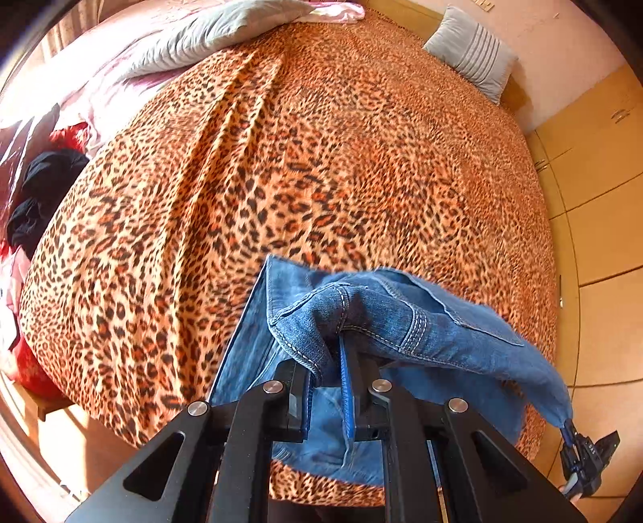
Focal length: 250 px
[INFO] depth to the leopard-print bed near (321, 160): 33 cm
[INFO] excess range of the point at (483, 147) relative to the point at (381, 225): 22 cm
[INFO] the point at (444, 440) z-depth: 6 cm
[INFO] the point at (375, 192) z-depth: 35 cm
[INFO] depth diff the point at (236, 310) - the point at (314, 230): -6 cm
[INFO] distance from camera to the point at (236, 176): 28 cm
